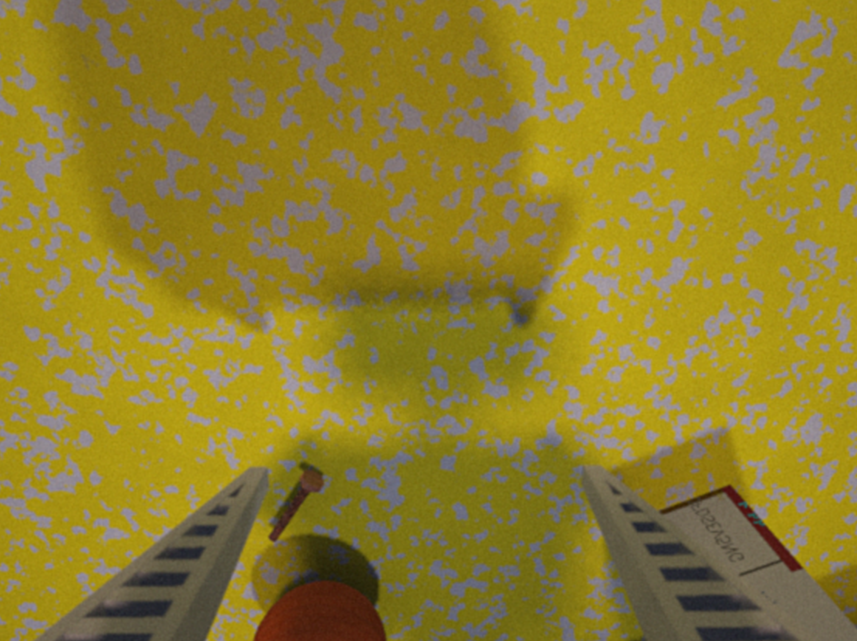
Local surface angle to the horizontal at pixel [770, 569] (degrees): 90
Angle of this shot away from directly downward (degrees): 19
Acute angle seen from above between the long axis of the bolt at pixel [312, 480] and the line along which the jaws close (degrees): 57
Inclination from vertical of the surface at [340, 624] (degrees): 16
